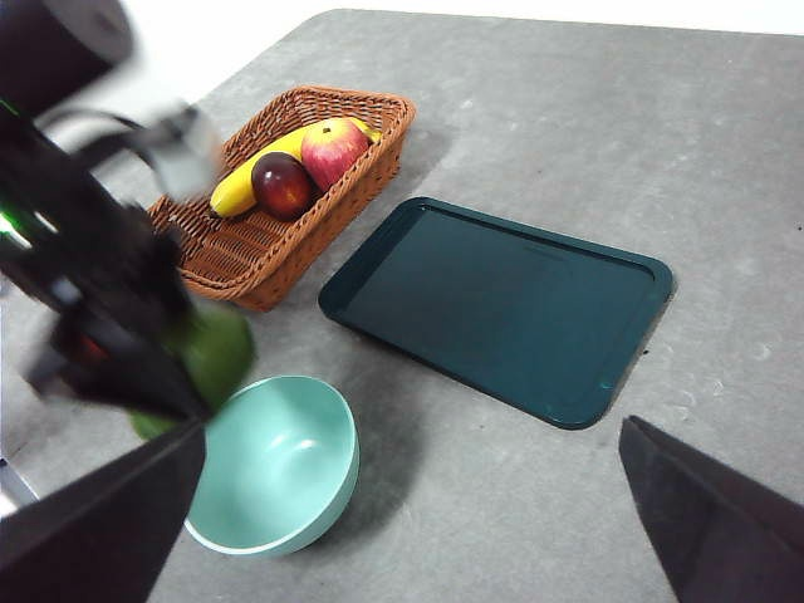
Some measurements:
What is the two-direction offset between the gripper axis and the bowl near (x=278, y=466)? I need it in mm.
Move 97 mm left and 189 mm down.
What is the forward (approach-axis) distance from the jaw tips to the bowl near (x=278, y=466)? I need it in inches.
About 9.2 in.
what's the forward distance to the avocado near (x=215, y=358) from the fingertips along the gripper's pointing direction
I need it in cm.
Close to 15.9 cm.
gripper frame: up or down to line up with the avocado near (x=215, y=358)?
Shift down.
